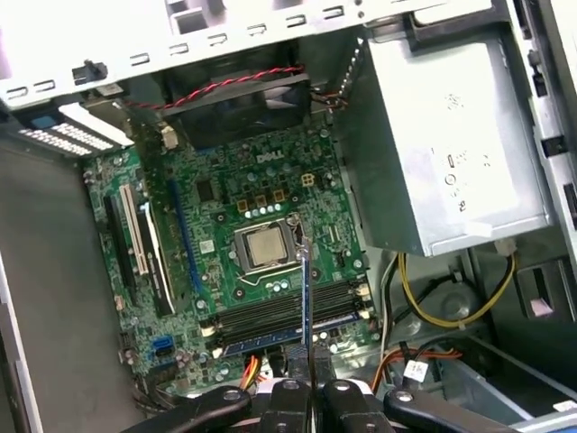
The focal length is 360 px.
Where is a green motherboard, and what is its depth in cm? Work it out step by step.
Pixel: (203, 229)
Opposite edges: (107, 268), (351, 219)
Apparent span = sqrt((351 - 107)**2 + (268 - 219)**2) = 249 px
Real span ~ 24.0 cm
Distance = focal length * real span / apparent span = 360 * 24.0 / 249 = 34.7 cm
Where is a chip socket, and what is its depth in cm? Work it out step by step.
Pixel: (265, 245)
Opposite edges: (237, 253), (294, 240)
Apparent span = sqrt((294 - 237)**2 + (253 - 240)**2) = 58 px
Real span ~ 5.6 cm
Distance = focal length * real span / apparent span = 360 * 5.6 / 58 = 34.8 cm
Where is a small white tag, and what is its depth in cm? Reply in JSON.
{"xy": [416, 370], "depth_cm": 26.8}
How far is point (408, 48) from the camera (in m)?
0.21
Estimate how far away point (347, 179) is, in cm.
35.5
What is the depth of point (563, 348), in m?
0.24
